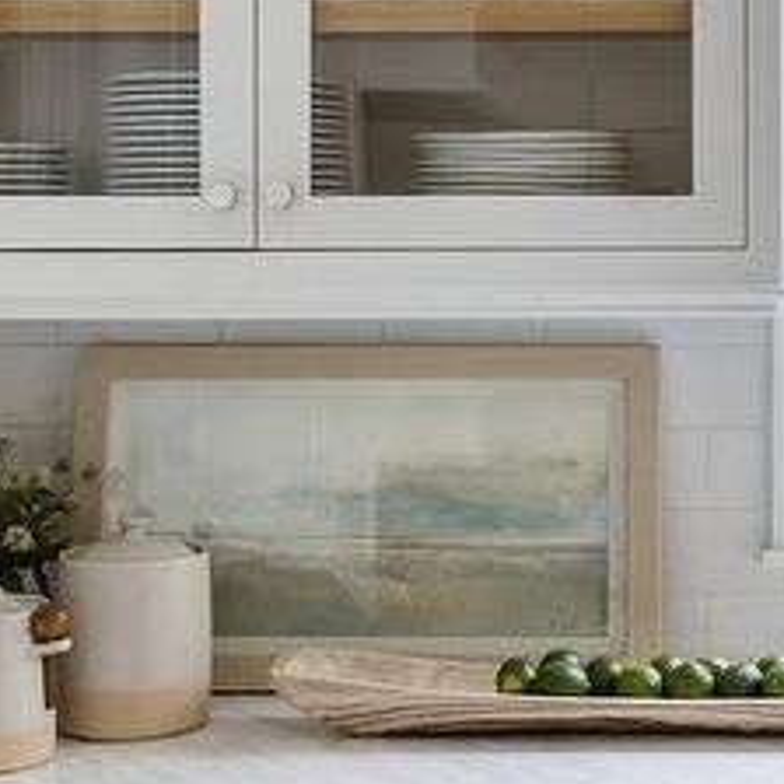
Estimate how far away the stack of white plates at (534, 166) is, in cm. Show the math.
Edge pixels: (413, 162), (631, 162)
True span ≈ 20.8 cm
Apparent span = 631 − 413 = 218 px
Focal length ≈ 1910 px
Depth = focal length × true span ÷ apparent span = 1910 × 20.8 ÷ 218 = 182.2 cm
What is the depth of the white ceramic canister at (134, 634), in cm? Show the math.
Edge pixels: (134, 526), (134, 743)
True span ≈ 21.9 cm
Apparent span = 743 − 526 = 217 px
Depth = focal length × true span ÷ apparent span = 1910 × 21.9 ÷ 217 = 192.8 cm
